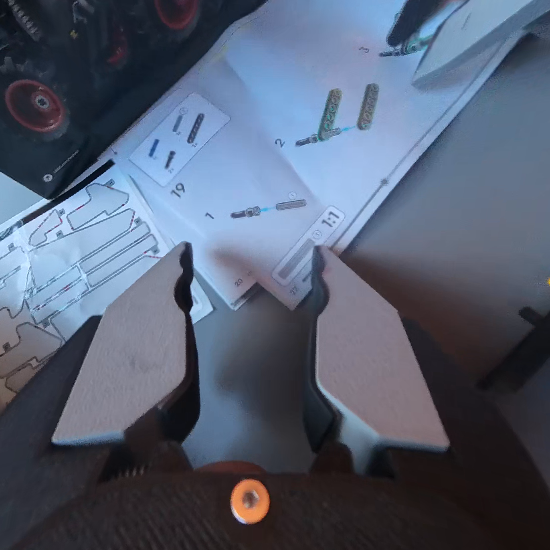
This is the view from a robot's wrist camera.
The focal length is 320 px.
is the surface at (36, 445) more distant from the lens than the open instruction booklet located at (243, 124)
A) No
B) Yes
A
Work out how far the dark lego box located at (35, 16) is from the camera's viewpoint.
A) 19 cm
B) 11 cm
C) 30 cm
B
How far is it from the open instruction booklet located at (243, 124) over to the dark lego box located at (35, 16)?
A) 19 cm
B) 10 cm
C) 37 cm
B
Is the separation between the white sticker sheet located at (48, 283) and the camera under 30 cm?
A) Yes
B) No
A
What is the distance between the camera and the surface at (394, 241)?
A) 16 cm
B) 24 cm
A
